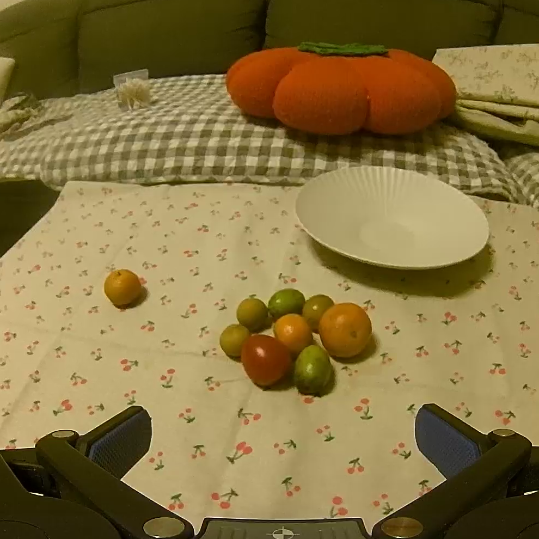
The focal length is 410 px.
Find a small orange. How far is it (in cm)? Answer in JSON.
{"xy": [345, 326], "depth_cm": 30.5}
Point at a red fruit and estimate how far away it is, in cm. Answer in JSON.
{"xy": [267, 361], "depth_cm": 28.9}
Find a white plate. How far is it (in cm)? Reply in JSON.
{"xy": [393, 218], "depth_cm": 46.5}
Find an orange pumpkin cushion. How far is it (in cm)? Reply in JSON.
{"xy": [391, 93], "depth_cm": 47.0}
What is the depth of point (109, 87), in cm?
96.9
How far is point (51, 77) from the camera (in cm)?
94.6
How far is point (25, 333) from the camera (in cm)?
34.8
